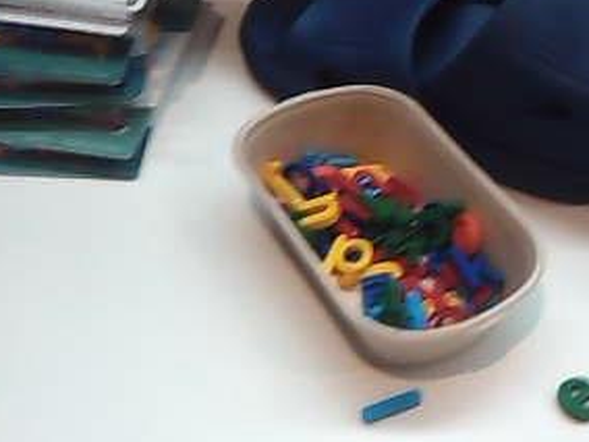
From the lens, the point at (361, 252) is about 51.7 cm away.
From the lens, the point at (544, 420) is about 45.1 cm away.
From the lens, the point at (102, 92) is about 59.6 cm away.
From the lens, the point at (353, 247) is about 51.9 cm away.
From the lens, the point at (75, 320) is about 50.8 cm away.
